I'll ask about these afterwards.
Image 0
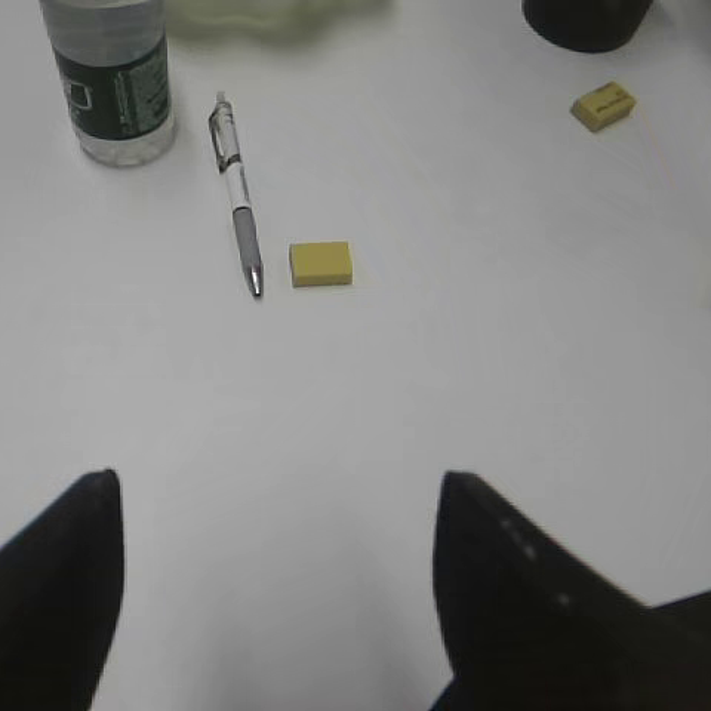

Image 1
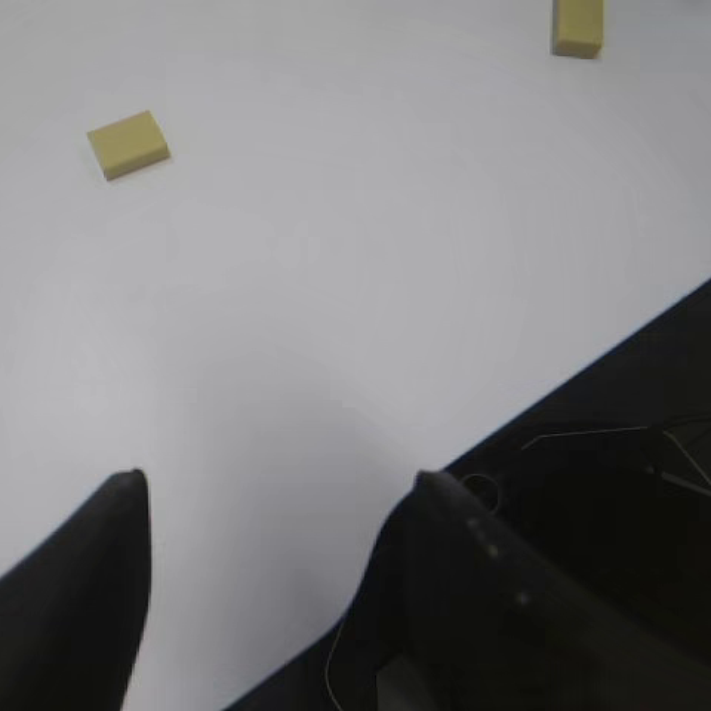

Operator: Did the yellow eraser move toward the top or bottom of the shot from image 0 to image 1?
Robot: top
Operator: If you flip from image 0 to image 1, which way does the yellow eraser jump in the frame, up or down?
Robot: up
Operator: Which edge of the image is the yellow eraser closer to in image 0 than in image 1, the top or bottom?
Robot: bottom
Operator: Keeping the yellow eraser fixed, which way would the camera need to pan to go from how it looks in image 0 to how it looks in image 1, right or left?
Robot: right
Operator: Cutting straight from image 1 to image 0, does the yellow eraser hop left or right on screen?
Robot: right
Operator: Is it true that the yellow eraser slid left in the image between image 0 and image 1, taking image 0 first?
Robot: yes
